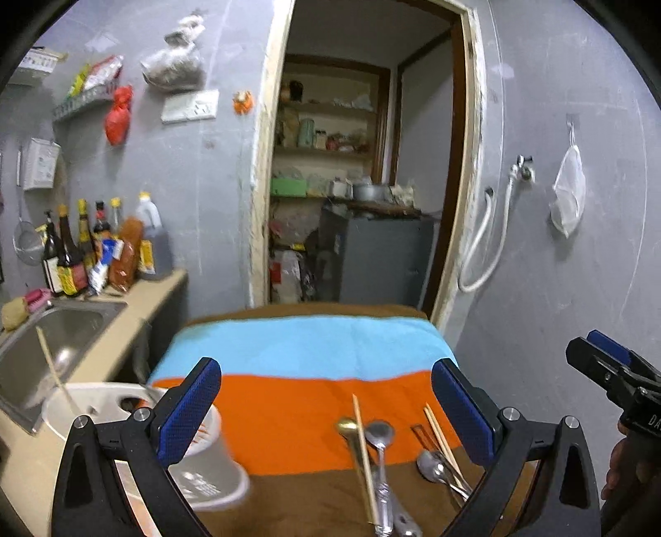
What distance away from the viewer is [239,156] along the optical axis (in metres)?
0.613

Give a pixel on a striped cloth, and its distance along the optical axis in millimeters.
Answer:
[289, 409], 306 millimeters

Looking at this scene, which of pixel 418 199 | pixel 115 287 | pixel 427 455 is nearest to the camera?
pixel 427 455

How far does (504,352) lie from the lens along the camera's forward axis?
73.3 cm

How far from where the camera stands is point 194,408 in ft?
0.260

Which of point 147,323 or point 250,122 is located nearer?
point 147,323

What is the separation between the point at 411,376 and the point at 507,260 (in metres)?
0.660

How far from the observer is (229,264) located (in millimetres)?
735

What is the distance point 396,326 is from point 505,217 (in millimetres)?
553

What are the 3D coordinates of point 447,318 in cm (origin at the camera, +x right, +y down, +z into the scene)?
(49.7, 12.5, 96.1)

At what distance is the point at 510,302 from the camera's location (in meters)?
0.720

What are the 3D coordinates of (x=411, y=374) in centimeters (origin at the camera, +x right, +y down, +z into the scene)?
(13.9, 14.3, 38.8)

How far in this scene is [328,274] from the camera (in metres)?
1.476

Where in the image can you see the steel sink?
[50, 331]

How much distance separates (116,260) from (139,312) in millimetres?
209

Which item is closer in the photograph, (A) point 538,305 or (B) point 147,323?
(B) point 147,323

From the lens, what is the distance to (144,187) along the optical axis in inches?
22.76

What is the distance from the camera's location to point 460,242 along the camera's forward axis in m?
0.838

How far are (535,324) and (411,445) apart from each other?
0.656 metres
